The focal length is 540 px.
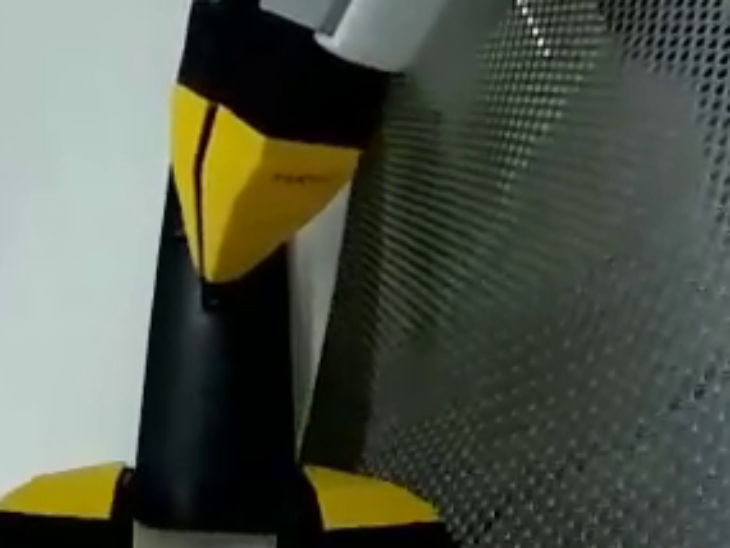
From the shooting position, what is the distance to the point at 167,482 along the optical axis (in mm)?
117

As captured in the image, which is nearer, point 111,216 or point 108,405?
point 108,405

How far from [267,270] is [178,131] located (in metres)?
0.048

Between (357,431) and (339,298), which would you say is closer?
(357,431)

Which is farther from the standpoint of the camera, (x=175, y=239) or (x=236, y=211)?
(x=175, y=239)

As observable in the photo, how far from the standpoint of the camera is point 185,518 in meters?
0.114

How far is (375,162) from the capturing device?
192mm

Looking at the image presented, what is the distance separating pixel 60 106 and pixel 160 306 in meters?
0.120

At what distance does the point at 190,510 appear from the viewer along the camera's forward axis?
115 millimetres

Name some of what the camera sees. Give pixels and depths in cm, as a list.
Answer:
- slim black remote (208,398): 12.8 cm

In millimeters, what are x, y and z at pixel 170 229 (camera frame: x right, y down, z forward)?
(-57, -13, 152)

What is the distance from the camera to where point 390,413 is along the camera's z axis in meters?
0.147

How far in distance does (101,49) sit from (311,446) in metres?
0.207

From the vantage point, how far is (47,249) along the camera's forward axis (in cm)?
15.5

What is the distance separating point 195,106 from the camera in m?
0.120

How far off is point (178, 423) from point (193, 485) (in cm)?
1.6

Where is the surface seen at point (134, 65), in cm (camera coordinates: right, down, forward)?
(-10.3, -9.5, 21.6)

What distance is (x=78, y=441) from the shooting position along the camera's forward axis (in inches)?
4.91
